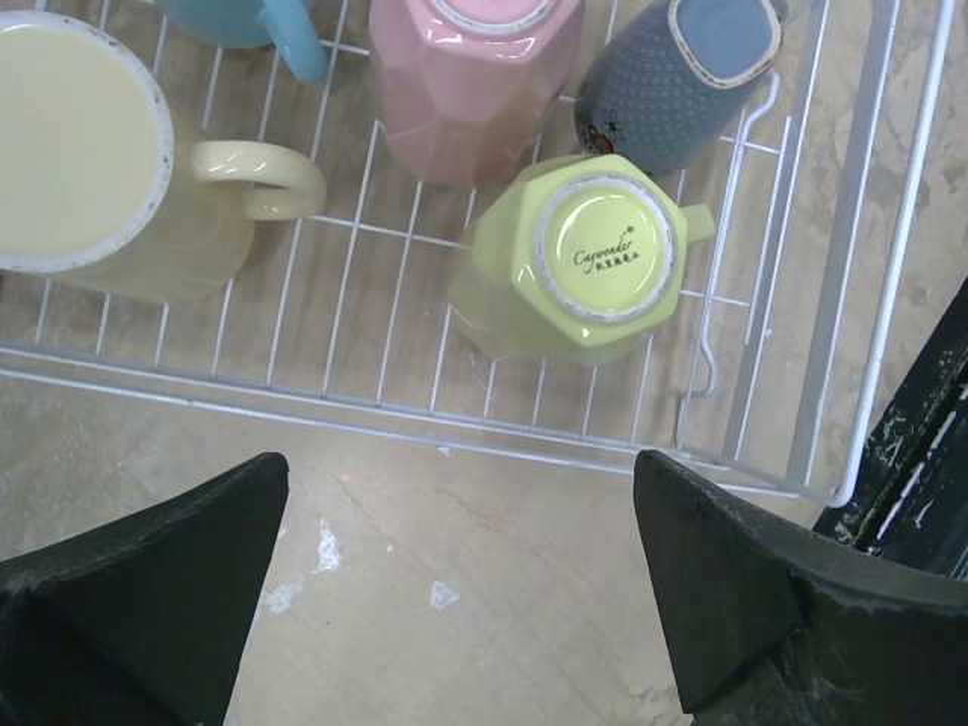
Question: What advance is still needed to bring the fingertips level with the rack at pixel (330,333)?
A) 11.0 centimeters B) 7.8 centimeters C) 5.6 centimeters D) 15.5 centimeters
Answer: D

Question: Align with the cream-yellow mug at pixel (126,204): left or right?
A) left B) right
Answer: A

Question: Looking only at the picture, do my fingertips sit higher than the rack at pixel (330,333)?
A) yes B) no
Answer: B

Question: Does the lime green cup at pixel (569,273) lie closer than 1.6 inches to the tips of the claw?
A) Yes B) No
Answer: B

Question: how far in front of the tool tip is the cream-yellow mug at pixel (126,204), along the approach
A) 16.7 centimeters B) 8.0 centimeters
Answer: B

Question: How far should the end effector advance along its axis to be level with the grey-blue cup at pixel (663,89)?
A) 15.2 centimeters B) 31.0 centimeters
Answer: A

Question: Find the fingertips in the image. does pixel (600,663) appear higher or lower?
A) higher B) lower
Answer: B

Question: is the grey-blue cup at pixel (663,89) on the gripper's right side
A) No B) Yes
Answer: B

